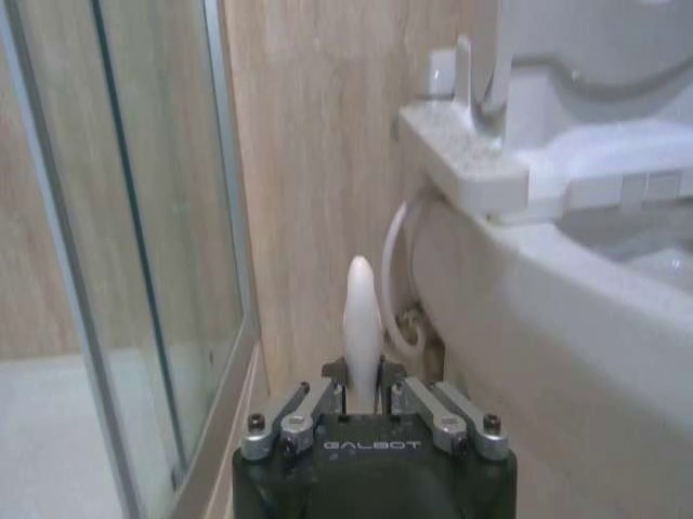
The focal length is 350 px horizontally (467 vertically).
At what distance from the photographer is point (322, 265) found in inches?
30.90

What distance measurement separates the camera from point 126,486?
1.275 ft

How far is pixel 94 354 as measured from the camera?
36.4 cm

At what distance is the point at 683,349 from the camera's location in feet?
0.775

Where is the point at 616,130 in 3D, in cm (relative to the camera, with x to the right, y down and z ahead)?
(36.3, -13.3, 46.3)

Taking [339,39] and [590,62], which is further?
[339,39]

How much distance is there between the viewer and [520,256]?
0.364 m

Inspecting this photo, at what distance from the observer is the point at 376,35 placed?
729mm

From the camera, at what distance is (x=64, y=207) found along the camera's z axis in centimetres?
32.8

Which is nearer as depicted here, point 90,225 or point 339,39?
point 90,225

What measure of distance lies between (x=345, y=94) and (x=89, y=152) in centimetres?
50.0

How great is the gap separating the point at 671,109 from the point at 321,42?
0.586 meters

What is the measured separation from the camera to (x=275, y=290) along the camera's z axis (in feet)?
2.574

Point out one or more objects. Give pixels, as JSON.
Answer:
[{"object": "toilet brush", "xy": [360, 309]}]

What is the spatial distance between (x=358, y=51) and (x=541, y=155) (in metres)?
0.424

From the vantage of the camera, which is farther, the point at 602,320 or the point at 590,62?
the point at 590,62

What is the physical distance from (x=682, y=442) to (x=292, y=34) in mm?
743

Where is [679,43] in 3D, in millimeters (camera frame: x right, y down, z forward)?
(412, -203, 428)
